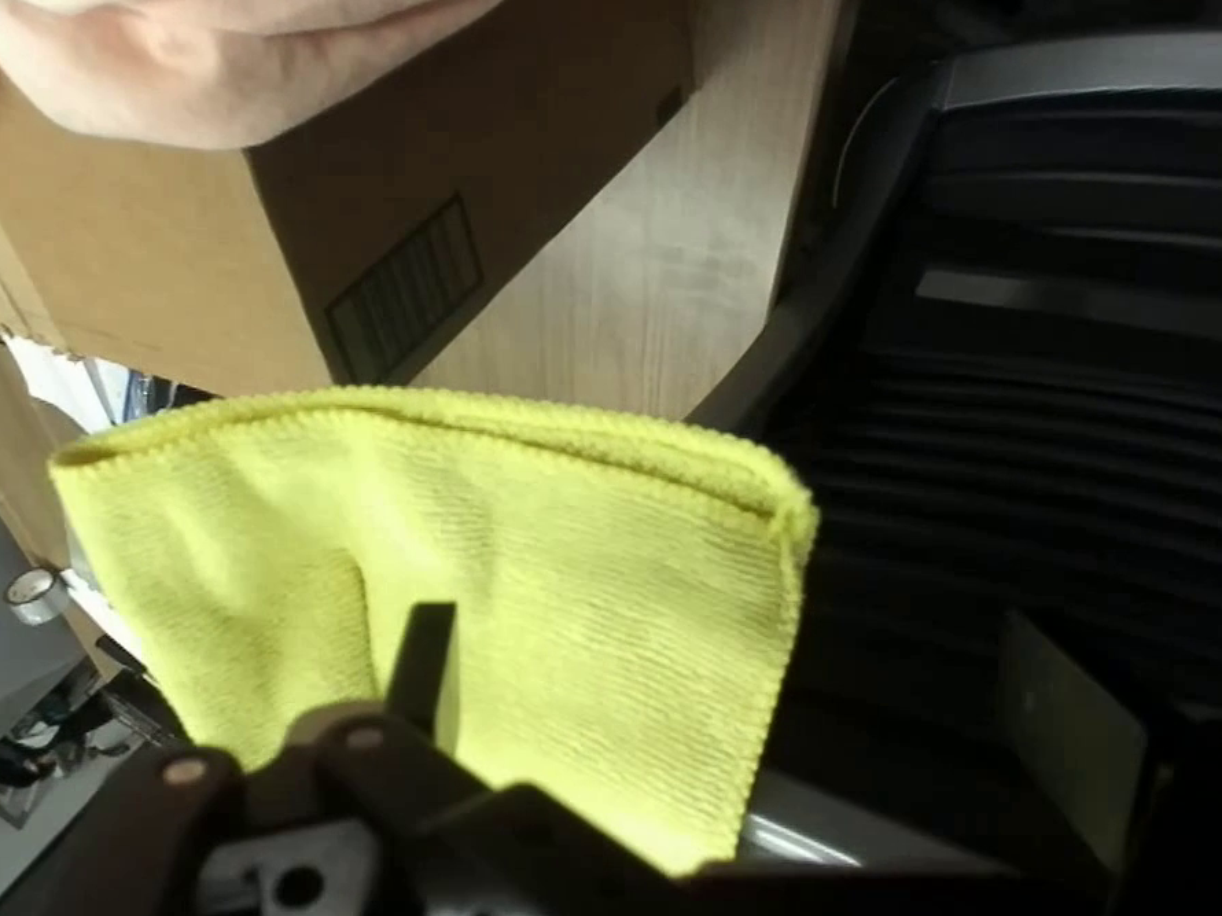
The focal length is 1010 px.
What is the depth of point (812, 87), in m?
0.448
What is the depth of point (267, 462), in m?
0.207
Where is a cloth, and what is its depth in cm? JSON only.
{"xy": [283, 517], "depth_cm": 21.9}
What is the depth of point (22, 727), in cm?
412.5
